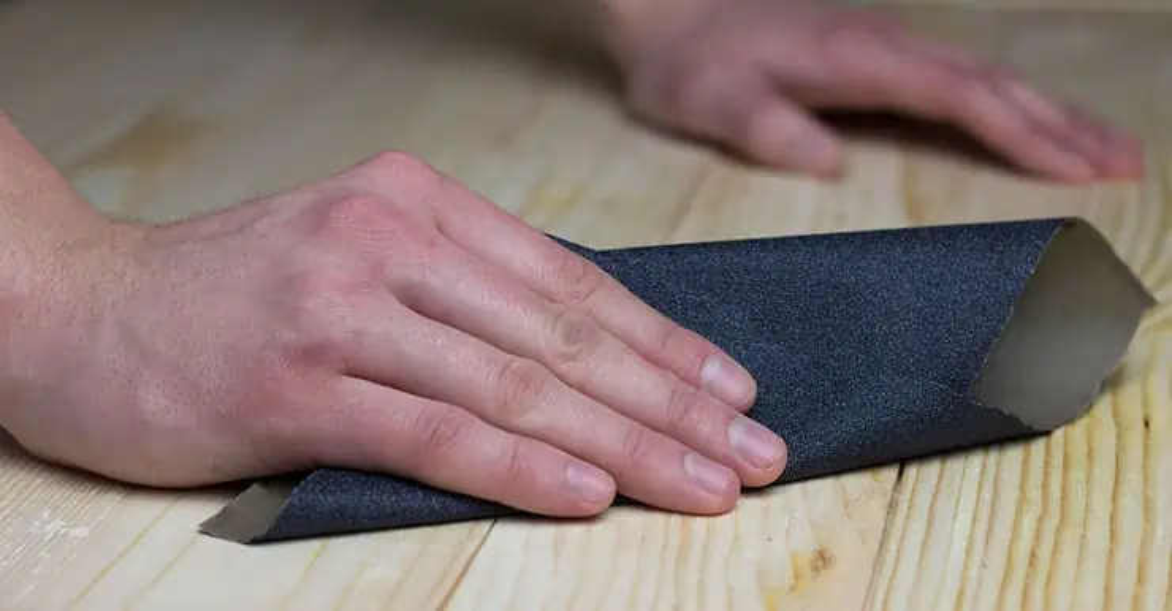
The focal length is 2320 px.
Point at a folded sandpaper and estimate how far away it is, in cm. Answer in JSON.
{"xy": [827, 353], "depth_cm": 55.4}
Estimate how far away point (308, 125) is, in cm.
78.8
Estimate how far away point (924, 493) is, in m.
0.541
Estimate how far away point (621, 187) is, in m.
0.726
